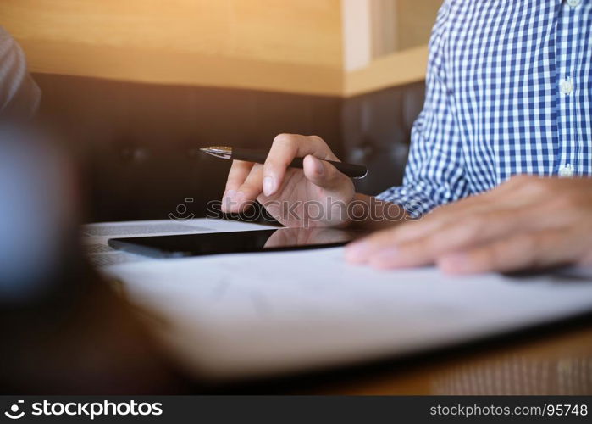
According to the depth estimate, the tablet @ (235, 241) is 20 inches from the camera.
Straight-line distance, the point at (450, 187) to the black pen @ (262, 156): 12 inches.
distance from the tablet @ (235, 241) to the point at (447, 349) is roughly 8 inches
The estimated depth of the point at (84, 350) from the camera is 13 inches.
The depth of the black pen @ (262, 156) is 25 inches.
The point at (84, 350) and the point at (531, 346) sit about 8 inches from each other.
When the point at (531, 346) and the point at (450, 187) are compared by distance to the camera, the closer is the point at (531, 346).
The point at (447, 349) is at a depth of 13 inches.
